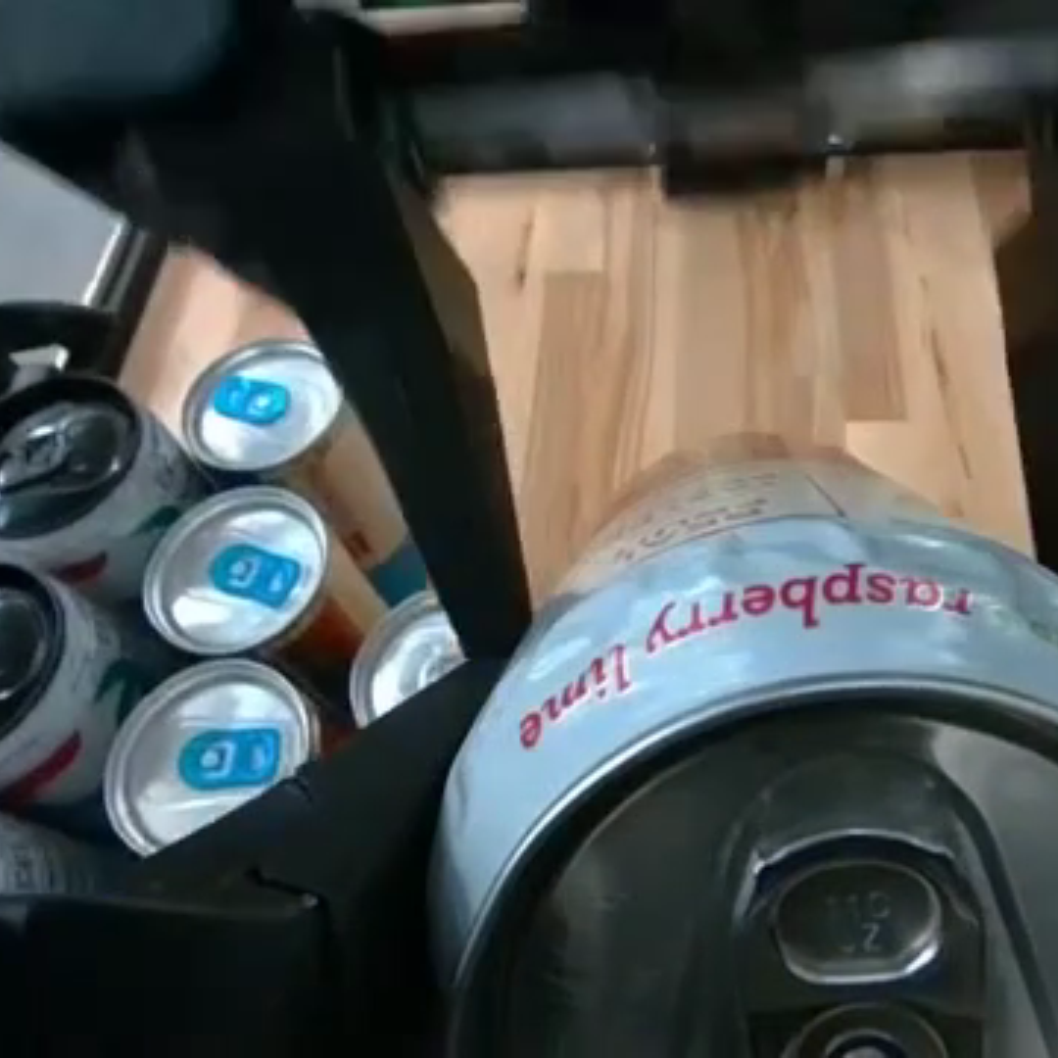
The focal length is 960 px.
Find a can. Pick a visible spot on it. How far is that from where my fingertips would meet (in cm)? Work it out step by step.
Where the fingertips would meet: pixel (755, 703), depth ≈ 11.0 cm
Can: pixel (69, 474), depth ≈ 25.7 cm
Ahead = object depth - fingertip depth = 25.7 - 11.0 = 14.7 cm
Right of the fingertips ≈ -17.3 cm
Down from the fingertips ≈ -3.6 cm
Distance = √(ahead² + right² + down²) = √(14.7² + (-17.3)² + (-3.6)²) = 23.0 cm
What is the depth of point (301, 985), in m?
0.062
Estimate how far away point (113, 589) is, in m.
0.257
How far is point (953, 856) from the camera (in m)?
0.071
